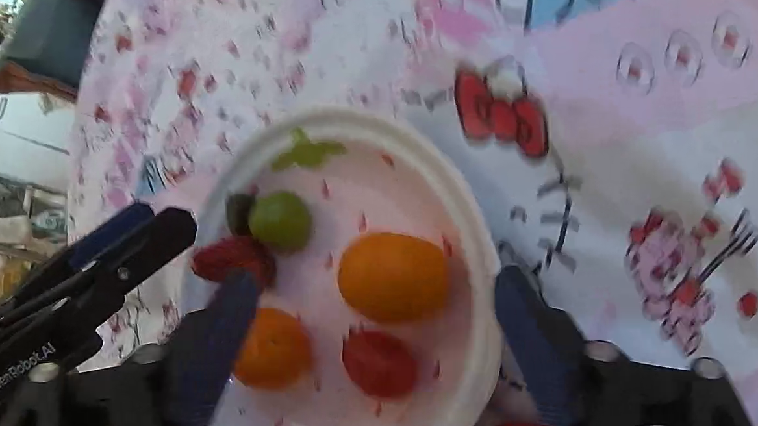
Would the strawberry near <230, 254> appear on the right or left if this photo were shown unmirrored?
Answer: Left.
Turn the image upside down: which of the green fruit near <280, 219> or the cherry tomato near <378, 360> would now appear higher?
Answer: The cherry tomato.
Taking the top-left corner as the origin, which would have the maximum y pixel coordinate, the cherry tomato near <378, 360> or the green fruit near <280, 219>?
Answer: The cherry tomato.
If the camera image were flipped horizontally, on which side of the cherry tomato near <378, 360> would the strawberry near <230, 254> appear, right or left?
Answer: Right.
